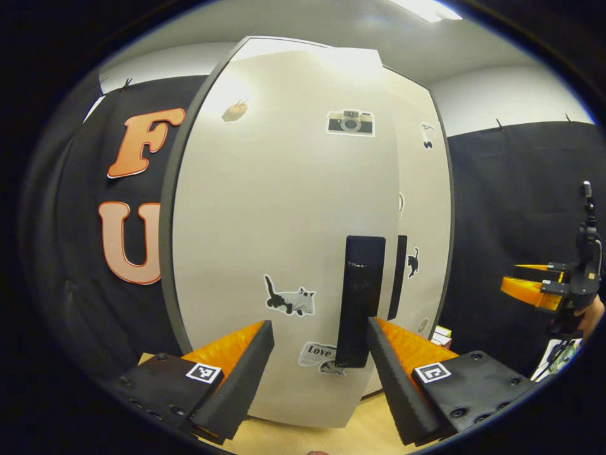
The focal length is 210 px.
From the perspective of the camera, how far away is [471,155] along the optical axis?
0.667 meters

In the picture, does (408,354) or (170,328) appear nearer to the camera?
(408,354)

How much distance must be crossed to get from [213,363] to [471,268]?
100.6 centimetres

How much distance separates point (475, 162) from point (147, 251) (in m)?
1.402

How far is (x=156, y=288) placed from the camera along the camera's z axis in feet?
1.673

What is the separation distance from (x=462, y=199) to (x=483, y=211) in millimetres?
124

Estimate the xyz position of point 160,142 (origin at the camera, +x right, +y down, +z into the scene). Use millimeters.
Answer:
(-515, -341, 522)

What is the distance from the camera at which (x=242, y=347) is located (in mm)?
99

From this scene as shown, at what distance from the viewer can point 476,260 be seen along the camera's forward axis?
647 millimetres

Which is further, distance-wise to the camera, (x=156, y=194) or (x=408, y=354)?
(x=156, y=194)

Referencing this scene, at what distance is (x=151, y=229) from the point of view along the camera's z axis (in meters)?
0.512

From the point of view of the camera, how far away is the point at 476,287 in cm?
62.6

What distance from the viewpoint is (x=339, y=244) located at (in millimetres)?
158

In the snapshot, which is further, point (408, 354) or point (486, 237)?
point (486, 237)

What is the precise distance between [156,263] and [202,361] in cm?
60.8

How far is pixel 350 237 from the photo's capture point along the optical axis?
0.158m

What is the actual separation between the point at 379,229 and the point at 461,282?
35.34 inches

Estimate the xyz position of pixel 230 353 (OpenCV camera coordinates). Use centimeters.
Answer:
(-4.4, 8.2, 8.9)

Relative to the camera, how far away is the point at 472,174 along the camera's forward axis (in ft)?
2.193

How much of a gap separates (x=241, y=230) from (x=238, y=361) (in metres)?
0.110

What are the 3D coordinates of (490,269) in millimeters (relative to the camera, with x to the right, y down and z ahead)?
(835, 213, 588)
